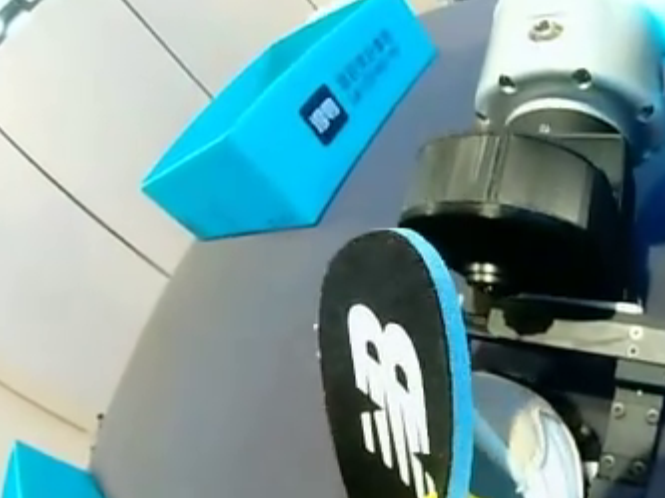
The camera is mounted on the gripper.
Q1. Of pixel (426, 53) and pixel (610, 477), which sits deeper in the scene?
A1. pixel (426, 53)

Q2. depth of pixel (154, 249)
Give it in cm. Leave out the unit.
A2. 202.7

Q3. Which lies at the greater depth: pixel (442, 37) or pixel (388, 55)?
A3. pixel (442, 37)

